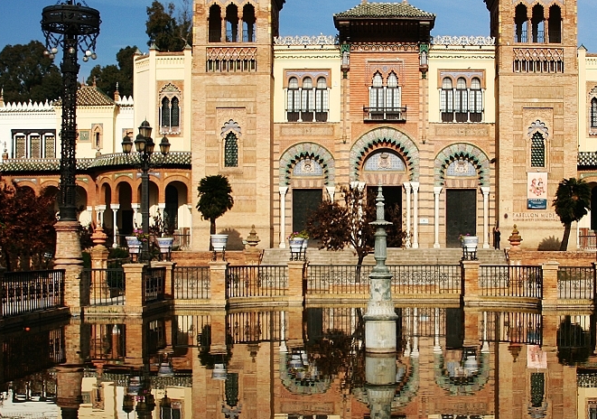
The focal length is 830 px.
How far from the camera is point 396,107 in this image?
38260 mm

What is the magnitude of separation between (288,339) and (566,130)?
25.5m

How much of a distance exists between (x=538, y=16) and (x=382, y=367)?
3033cm

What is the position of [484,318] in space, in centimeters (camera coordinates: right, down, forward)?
(424, 248, 1863)

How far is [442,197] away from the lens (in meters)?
37.9

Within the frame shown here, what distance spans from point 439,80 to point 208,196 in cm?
1196

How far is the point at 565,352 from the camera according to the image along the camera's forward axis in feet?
41.4

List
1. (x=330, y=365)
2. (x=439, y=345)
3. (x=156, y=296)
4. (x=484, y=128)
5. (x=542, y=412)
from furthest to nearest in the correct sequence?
(x=484, y=128) → (x=156, y=296) → (x=439, y=345) → (x=330, y=365) → (x=542, y=412)

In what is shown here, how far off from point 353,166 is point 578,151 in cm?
1052

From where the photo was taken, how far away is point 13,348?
13874 mm

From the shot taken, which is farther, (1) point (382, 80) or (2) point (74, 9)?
(1) point (382, 80)

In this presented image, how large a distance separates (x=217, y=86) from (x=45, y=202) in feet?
30.3

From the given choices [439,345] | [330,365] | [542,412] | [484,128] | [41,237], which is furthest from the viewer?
[484,128]

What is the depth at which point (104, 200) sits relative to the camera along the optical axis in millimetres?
42069

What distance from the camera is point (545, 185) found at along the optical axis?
36.6m

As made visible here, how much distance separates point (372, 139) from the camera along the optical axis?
38.2m

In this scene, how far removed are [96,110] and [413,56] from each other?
17.0m

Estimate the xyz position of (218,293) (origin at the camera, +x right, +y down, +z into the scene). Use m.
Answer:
(-2.03, 2.14, 21.54)

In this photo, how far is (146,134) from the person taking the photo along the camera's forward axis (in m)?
26.1

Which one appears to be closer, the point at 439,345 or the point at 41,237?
the point at 439,345

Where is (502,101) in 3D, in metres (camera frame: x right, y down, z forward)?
(9.17, -4.86, 37.11)

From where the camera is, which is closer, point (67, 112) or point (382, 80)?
point (67, 112)

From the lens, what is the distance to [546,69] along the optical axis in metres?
37.1
